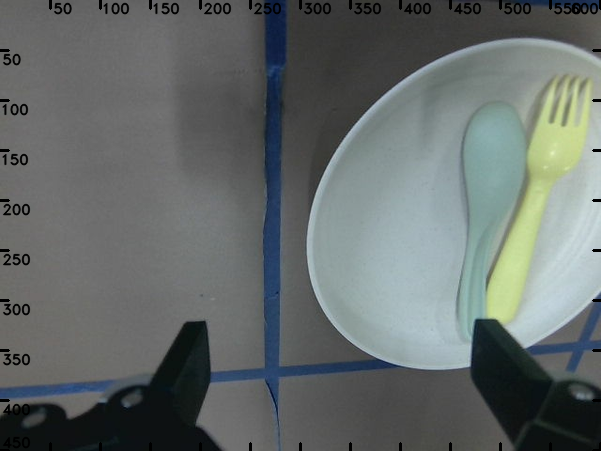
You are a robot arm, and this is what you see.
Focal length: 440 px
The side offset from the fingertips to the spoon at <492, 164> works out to 8.7 cm right.
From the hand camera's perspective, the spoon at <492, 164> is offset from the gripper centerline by 5.3 cm up.
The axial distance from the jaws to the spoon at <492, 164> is 9.5 cm.
